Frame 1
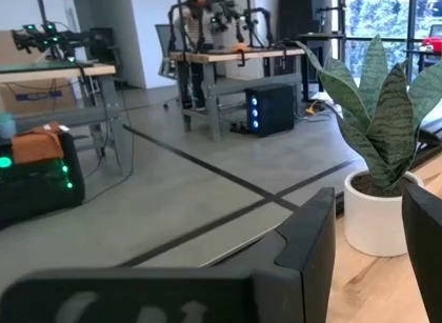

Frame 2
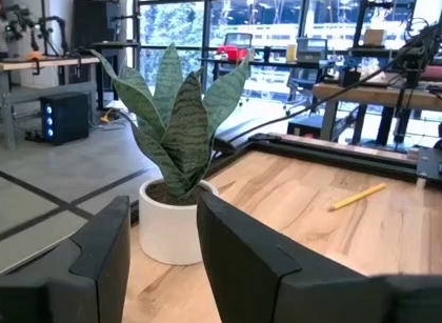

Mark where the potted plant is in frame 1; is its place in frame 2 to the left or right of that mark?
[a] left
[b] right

a

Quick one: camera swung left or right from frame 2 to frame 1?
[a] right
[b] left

b

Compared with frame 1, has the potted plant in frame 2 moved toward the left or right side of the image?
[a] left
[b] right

a

